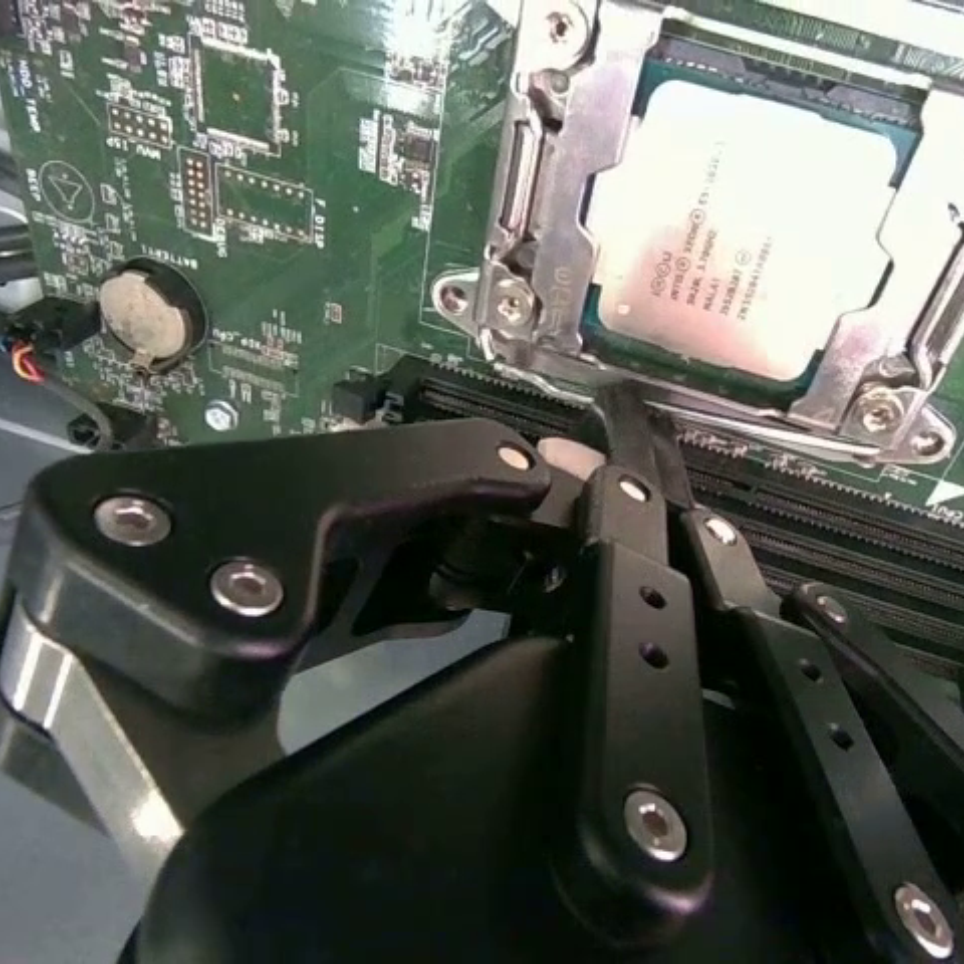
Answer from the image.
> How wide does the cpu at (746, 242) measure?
I'd put it at 4.4 centimeters.
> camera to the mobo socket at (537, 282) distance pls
Its depth is about 14.4 centimeters.
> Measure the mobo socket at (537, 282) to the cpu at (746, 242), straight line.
My estimate is 3.7 centimeters.
